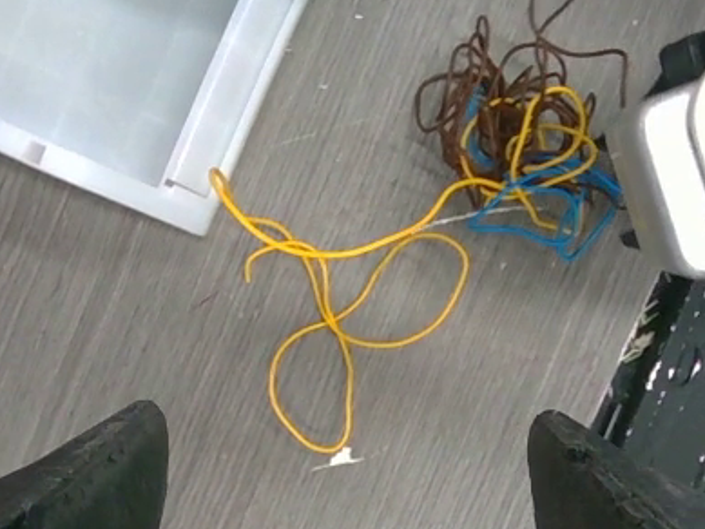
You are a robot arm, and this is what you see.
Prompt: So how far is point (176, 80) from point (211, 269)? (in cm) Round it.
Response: approx 8 cm

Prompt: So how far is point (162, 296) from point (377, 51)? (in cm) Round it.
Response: approx 15 cm

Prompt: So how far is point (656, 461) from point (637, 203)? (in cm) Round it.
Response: approx 22 cm

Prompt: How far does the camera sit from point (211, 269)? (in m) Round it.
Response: About 0.35 m.

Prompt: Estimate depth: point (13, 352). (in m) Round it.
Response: About 0.35 m from the camera.

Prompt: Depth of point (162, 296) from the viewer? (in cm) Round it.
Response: 35 cm.

